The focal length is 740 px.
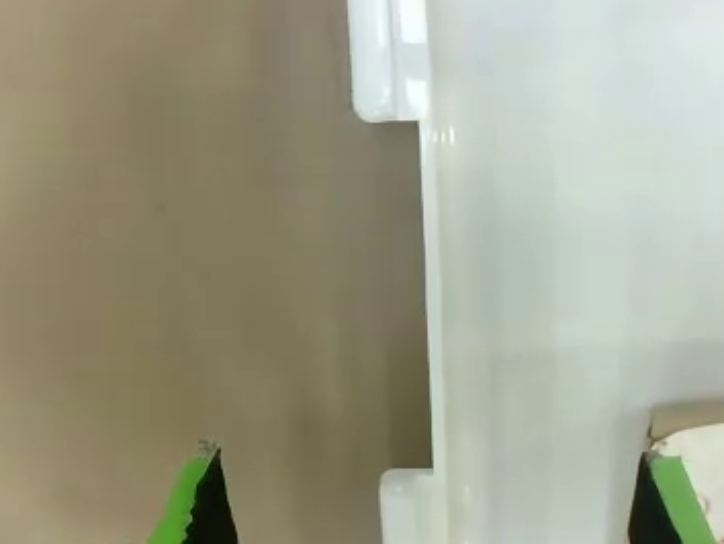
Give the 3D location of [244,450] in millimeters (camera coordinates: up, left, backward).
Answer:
(-59, 39, -239)

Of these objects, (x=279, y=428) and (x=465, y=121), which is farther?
(x=279, y=428)

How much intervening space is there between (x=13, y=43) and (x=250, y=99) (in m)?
0.085

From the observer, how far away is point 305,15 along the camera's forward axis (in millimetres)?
199

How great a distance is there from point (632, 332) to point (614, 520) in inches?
2.50

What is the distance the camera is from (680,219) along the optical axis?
191mm

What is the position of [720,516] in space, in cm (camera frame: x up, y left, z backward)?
(-7.5, -10.9, -20.0)

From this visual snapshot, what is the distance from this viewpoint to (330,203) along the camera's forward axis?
0.212 m

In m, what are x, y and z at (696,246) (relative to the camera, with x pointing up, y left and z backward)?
(0.007, -0.092, -0.192)

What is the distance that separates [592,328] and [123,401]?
154 mm

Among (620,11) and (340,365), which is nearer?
(620,11)

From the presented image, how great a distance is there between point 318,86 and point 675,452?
5.65 inches

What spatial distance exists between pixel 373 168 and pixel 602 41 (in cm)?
7.2

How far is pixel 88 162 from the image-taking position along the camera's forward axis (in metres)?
0.221

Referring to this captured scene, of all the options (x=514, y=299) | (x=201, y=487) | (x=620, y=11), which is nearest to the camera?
(x=201, y=487)

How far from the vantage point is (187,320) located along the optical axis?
23.0 cm

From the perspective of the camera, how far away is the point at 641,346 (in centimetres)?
20.1

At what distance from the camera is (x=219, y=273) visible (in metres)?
0.223

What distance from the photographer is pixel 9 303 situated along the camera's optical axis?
24.0 centimetres

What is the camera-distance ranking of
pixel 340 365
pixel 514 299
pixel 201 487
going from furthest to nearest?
pixel 340 365 → pixel 514 299 → pixel 201 487

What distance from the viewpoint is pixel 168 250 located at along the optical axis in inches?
8.82

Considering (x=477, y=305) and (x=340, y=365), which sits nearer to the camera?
(x=477, y=305)

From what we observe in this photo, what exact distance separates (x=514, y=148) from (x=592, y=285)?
0.144ft
